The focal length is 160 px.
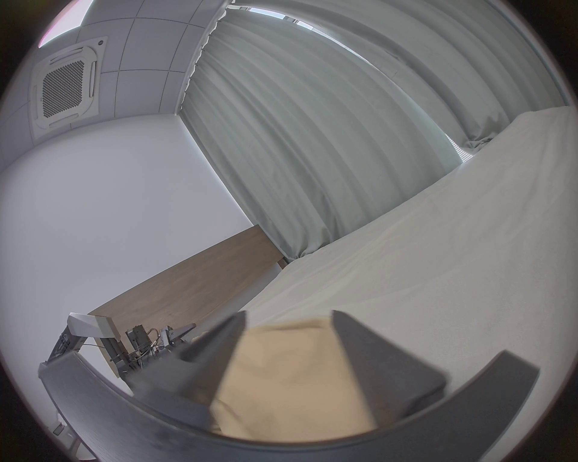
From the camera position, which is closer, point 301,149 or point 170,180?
point 301,149

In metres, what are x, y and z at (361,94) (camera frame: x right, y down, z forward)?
(0.400, -0.744, 0.630)

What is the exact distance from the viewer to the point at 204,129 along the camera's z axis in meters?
1.366

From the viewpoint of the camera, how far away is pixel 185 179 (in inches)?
50.38

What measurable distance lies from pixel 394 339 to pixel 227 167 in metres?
1.622

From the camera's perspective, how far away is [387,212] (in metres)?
0.831

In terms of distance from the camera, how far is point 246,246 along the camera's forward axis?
1.273 metres

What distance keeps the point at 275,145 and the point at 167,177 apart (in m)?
1.026

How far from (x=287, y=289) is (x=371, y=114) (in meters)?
1.018

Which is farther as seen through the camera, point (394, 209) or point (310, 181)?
point (310, 181)

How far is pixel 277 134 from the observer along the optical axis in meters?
1.017

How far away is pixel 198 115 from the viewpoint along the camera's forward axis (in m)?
1.350

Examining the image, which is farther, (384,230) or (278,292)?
(278,292)

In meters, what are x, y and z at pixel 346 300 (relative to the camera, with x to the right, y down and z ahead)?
(0.138, 0.164, 0.340)

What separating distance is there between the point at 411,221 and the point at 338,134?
64.8cm

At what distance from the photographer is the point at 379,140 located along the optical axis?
0.703 metres

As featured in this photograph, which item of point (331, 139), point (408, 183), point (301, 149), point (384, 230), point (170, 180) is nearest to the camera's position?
point (384, 230)

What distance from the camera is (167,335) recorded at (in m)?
0.287

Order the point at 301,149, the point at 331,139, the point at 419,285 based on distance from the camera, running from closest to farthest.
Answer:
1. the point at 419,285
2. the point at 331,139
3. the point at 301,149

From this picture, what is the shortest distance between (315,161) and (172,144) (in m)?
1.599

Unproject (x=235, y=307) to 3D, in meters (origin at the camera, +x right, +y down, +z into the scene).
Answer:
(-0.361, 0.523, 0.987)

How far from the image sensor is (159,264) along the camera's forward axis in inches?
34.04

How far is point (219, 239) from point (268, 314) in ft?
2.843
